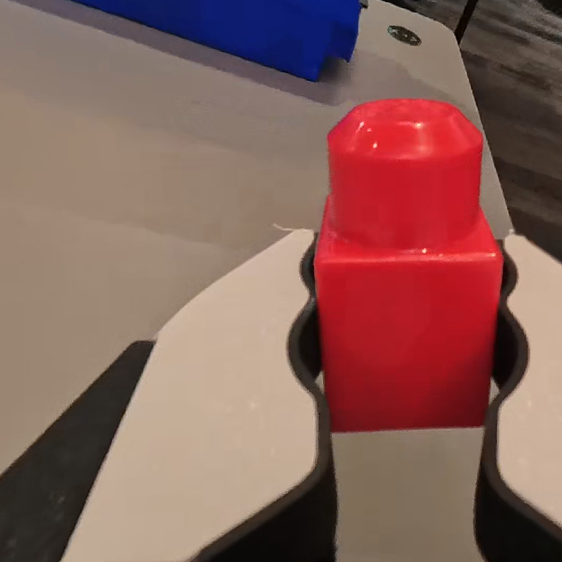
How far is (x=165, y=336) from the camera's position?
10.0cm

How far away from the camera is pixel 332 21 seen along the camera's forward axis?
0.414 meters

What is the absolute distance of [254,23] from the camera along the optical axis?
1.408 feet

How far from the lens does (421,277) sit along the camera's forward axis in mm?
94

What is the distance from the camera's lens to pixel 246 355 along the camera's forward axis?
0.093m
